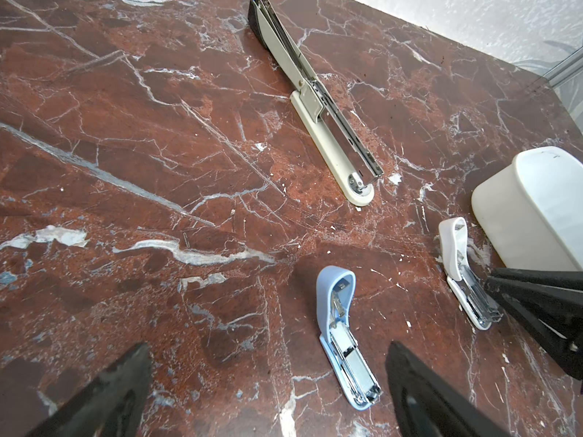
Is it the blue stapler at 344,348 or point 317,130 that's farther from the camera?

point 317,130

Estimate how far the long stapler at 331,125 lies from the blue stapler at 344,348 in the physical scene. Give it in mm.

207

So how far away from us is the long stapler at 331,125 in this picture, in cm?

27.6

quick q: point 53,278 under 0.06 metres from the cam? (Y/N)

N

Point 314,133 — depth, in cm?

28.7

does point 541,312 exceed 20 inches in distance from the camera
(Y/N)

N

